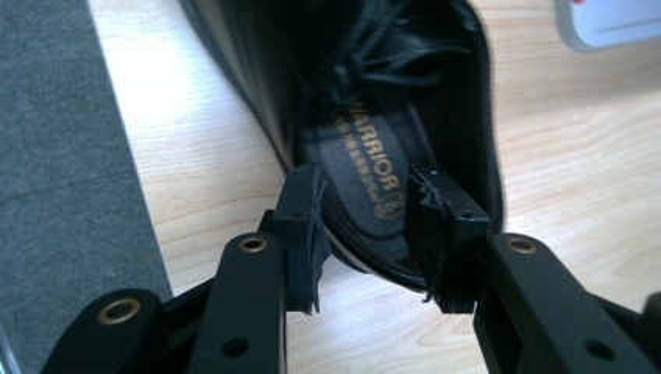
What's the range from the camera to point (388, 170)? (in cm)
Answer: Roughly 17.7 centimeters.
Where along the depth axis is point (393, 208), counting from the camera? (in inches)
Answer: Roughly 7.0 inches.
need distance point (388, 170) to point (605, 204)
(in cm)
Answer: Best guess: 20.5 centimeters.
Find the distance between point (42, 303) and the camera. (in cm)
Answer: The depth is 79.7 centimeters.
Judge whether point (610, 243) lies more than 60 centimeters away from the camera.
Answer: no
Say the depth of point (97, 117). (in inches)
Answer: Roughly 30.4 inches.
